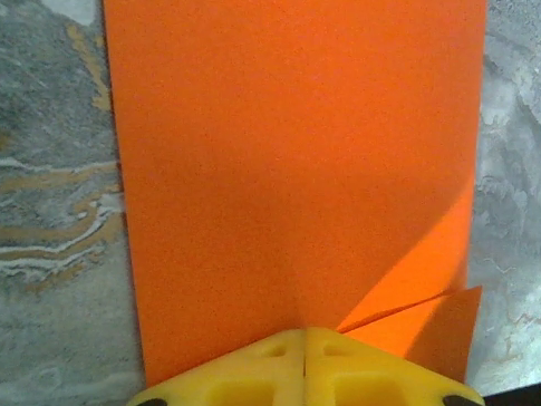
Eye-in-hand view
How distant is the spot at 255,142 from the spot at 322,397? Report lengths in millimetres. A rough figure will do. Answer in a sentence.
I get 44 millimetres.
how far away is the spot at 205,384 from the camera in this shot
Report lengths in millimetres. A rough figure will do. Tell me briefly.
Roughly 70 millimetres from the viewpoint.
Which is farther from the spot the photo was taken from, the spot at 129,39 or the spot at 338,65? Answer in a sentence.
The spot at 338,65 lies farther out.
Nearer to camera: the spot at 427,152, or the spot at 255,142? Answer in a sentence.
The spot at 255,142 is nearer the lens.
